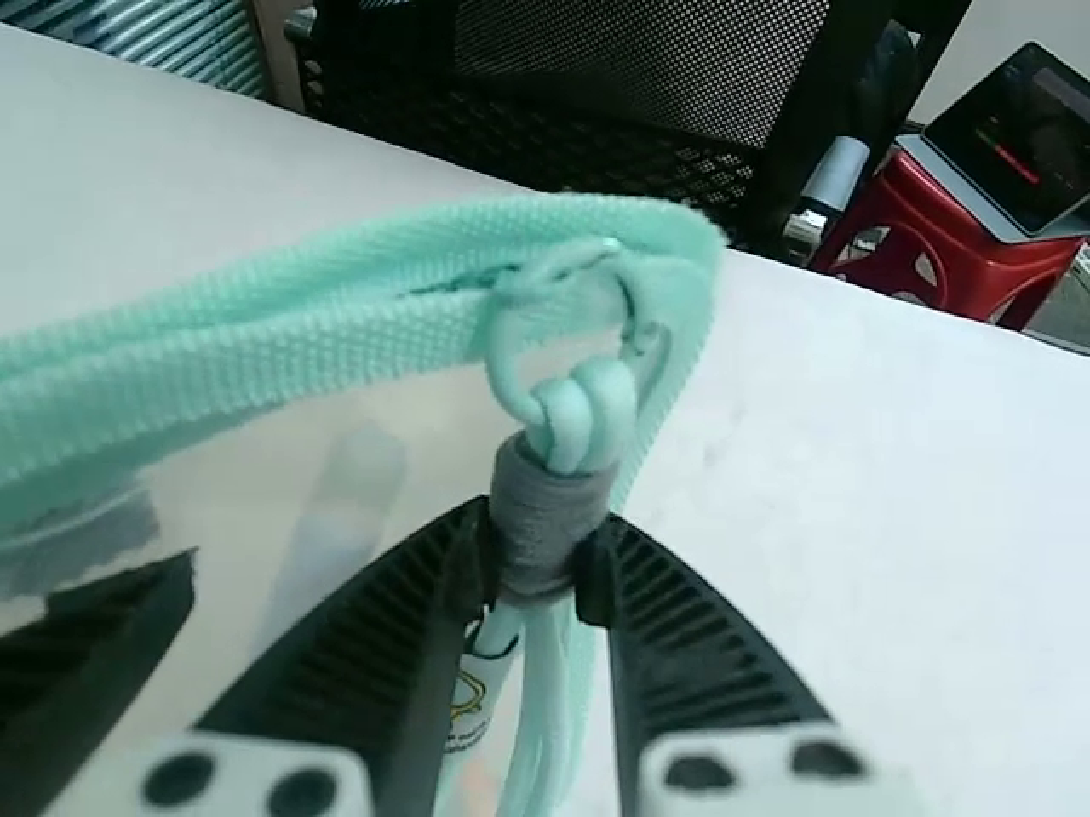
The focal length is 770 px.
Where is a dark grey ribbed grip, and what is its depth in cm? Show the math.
Location: (542, 511)
Endpoints: (491, 506), (583, 537)
Apparent size = sqrt((583 - 491)^2 + (537 - 506)^2) = 97 px
Physical size ≈ 1.7 cm
Distance from the camera = focal length * physical size / apparent size = 770 * 1.7 / 97 = 13.5 cm
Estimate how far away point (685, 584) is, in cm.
11.1
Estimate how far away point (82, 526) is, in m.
0.27
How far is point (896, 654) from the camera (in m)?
0.29
